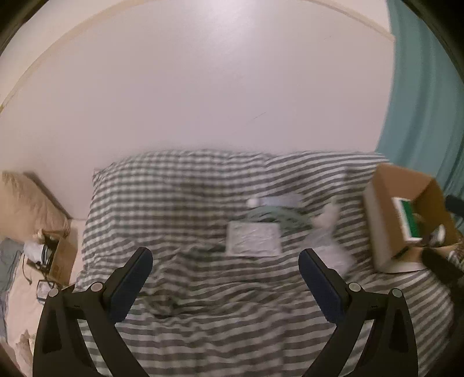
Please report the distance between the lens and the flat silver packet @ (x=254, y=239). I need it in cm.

30.6 cm.

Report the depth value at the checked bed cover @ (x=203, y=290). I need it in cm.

23.4 cm.

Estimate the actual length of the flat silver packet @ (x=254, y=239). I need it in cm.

9.8 cm.

